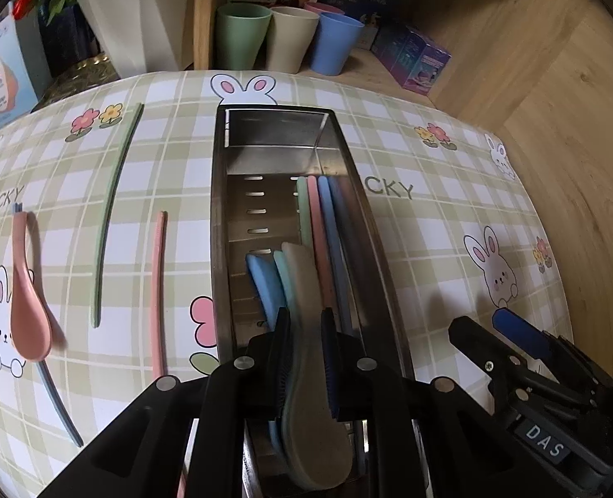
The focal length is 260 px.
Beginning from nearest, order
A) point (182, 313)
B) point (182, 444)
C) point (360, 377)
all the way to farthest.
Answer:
point (182, 444), point (360, 377), point (182, 313)

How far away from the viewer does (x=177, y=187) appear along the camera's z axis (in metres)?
0.176

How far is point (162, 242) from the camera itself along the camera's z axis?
0.156 metres

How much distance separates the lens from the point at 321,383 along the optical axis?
0.349 feet

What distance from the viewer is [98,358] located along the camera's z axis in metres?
0.112

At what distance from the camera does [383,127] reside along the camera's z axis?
10.78 inches

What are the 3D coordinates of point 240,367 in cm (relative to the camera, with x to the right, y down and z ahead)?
(-2.1, 3.8, 7.4)

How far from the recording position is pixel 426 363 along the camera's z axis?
0.161 meters

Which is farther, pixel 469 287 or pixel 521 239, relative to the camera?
pixel 521 239

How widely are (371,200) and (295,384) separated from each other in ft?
0.532

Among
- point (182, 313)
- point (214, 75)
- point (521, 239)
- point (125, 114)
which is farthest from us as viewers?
point (521, 239)

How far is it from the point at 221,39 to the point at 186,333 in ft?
1.076

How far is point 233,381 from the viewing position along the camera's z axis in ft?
0.219

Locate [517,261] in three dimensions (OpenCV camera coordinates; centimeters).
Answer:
(26.6, 1.6, 24.2)

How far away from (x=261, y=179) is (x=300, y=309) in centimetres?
11.8

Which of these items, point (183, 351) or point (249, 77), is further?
point (249, 77)

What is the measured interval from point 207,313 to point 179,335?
23 millimetres

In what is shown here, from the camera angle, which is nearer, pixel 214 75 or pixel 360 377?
pixel 360 377

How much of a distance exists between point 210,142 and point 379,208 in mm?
159

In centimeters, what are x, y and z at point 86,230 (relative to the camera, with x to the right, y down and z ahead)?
(-16.8, -1.4, 14.2)

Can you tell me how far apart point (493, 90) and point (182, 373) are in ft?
1.819

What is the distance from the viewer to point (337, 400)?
0.065 m

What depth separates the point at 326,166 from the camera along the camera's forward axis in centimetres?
20.4
